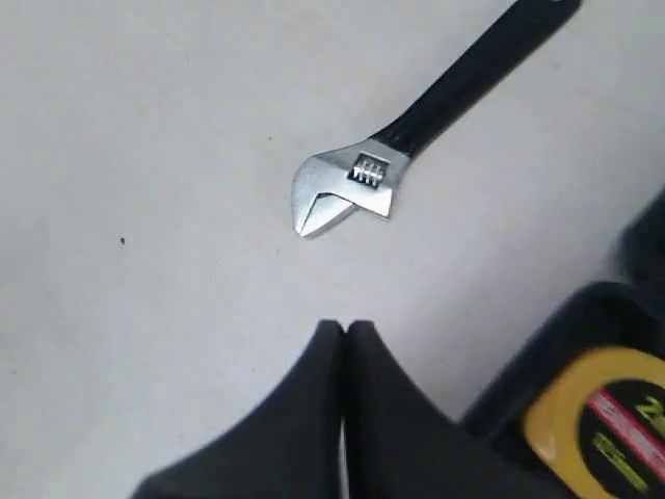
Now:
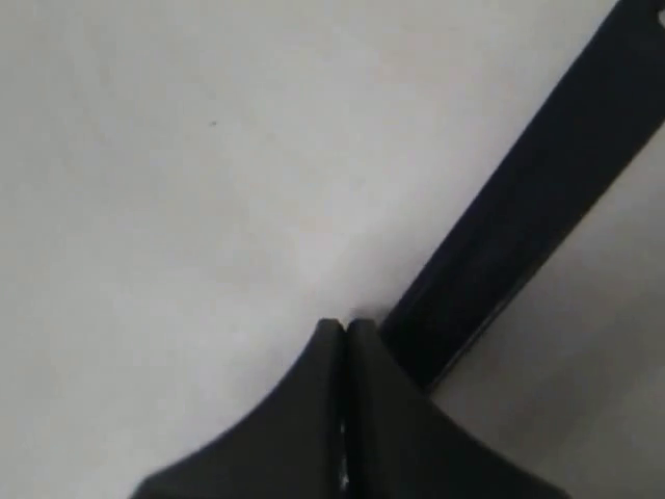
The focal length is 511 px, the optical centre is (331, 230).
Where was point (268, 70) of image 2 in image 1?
[285, 121]
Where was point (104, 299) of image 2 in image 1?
[196, 241]
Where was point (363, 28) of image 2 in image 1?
[332, 100]
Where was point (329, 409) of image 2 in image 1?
on the gripper
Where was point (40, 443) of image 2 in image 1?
[157, 323]
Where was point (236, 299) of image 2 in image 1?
[270, 235]
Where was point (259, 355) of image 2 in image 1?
[283, 262]
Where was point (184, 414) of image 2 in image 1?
[243, 297]
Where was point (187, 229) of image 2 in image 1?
[243, 201]
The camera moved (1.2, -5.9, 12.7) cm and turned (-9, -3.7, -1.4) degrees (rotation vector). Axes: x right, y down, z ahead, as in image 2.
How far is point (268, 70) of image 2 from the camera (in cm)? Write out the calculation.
Match in image 1: (285, 121)
Lens distortion: small
Corrected for the turn = (285, 121) rotated by (9, 3.7, 1.4) degrees = (321, 33)
Shift in x = 321 - 268 = 53 px
Pixels from centre = 321 - 331 = -10 px
Depth = (focal length * move right - pixels from centre * move ahead) / shift = (511 * 1.2 - (-10) * 12.7) / 53 = (613.2 - (-127)) / 53 = 740.2 / 53 = 14.0 cm
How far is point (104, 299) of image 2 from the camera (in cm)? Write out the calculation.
Match in image 1: (196, 241)
Lens distortion: small
Corrected for the turn = (196, 241) rotated by (9, 3.7, 1.4) degrees = (230, 158)
Shift in y = 158 - 299 = -141 px
Pixels from centre = 158 - 230 = -72 px
Depth = (focal length * move down - pixels from centre * move ahead) / shift = (511 * (-5.9) - (-72) * 12.7) / (-141) = (-3014.9 - (-914.4)) / (-141) = -2100.5 / (-141) = 14.9 cm
